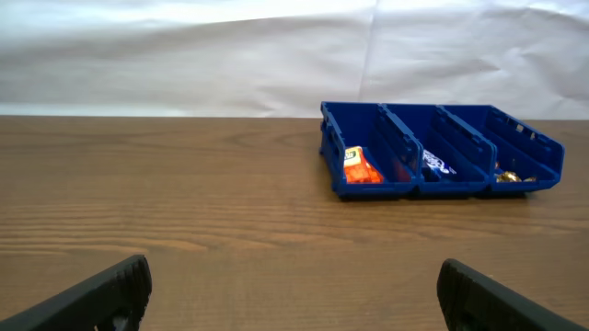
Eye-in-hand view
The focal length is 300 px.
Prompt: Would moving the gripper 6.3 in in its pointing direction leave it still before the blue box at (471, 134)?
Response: Yes.

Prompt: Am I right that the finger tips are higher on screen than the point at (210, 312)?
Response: Yes.

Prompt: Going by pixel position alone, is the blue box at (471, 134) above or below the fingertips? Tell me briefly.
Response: In the picture, the blue box at (471, 134) is above the fingertips.

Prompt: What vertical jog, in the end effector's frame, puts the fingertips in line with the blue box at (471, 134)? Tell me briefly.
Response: Shift 2.5 in down.

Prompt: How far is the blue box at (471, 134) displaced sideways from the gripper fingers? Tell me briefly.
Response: Should be 8.8 in right.

